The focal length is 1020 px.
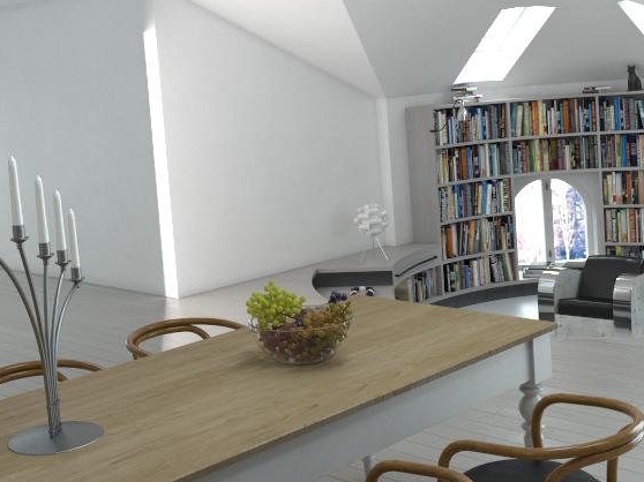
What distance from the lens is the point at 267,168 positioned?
9.12 m

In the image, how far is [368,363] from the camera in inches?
136

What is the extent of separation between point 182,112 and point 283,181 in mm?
1285

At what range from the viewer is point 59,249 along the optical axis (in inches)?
120

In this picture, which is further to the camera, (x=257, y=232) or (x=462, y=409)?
(x=257, y=232)

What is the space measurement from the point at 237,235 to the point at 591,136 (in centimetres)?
399

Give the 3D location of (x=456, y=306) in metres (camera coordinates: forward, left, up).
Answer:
(10.40, -1.35, -0.65)

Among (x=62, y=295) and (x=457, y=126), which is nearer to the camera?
(x=62, y=295)

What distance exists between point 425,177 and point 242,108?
221cm

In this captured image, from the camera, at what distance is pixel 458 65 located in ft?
32.9

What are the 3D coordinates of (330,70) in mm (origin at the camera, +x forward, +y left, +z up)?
(9484, -81, 1593)

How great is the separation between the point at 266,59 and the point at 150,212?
172cm

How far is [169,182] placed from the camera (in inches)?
329

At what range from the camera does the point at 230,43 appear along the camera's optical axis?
343 inches

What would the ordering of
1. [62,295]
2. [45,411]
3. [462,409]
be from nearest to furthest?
1. [45,411]
2. [462,409]
3. [62,295]

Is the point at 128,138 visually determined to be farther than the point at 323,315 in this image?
Yes

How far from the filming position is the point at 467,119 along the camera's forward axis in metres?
9.77

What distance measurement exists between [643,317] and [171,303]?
3.83 m

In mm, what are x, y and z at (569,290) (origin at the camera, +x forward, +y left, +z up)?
(8842, -2120, -415)

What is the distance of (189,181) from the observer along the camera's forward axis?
8516 mm

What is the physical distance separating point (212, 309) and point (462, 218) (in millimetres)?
3337

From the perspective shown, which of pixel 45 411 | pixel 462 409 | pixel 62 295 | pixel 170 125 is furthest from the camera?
pixel 62 295

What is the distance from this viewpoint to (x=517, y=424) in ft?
16.6
